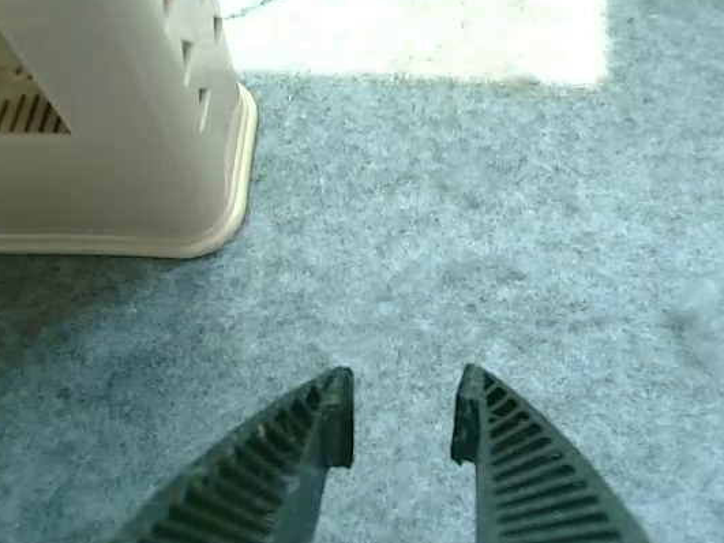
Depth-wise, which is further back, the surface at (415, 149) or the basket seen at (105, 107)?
surface at (415, 149)

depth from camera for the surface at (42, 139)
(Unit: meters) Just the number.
0.152

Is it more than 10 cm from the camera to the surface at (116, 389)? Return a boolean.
True

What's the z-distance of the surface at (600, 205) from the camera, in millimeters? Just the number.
205

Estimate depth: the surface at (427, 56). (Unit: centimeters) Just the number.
23.7

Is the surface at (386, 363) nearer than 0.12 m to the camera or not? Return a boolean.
False

